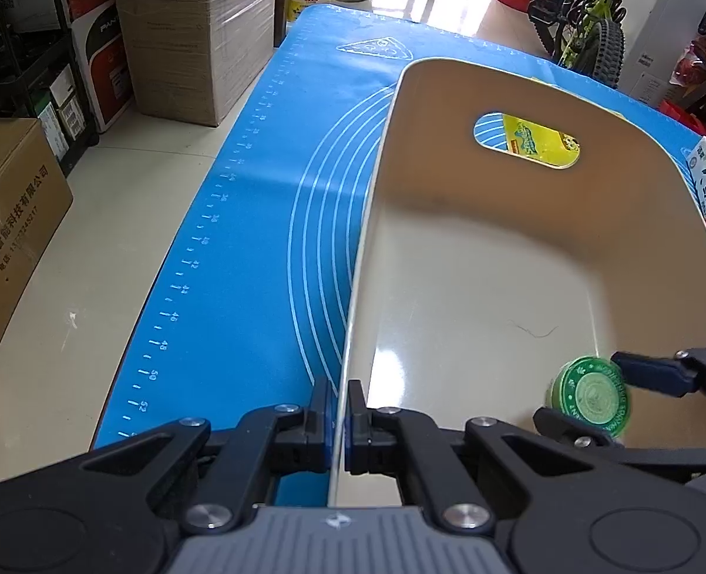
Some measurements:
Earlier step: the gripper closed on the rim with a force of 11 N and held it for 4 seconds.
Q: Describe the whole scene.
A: A dark gripper holds the rim of a beige plastic bin on a blue mat. Another dark gripper at the right is by a round green object inside the bin. Cardboard boxes and a black shelf stand on the tiled floor at the left, and part of a bicycle shows at the top right.
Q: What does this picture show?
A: It shows a gripper holding the edge of a beige bin on a blue mat, with a round green object by a second gripper.
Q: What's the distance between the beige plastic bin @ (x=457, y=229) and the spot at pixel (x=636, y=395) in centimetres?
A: 17.5 cm
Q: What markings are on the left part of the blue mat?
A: It has white ruler marks with numbers along its edge and curved white lines further in.
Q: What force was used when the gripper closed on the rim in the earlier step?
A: The gripper closed with a force of 11 N.
